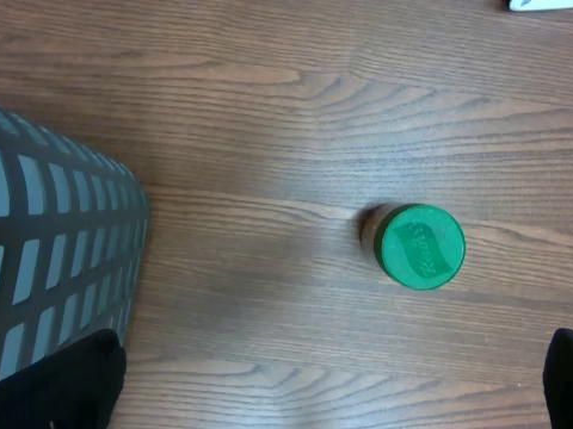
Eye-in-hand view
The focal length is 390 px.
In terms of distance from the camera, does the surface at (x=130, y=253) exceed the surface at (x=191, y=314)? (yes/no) No.
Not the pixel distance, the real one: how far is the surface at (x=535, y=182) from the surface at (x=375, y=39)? 21.0 cm.
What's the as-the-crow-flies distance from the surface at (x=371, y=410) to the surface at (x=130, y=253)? 27.2 cm.
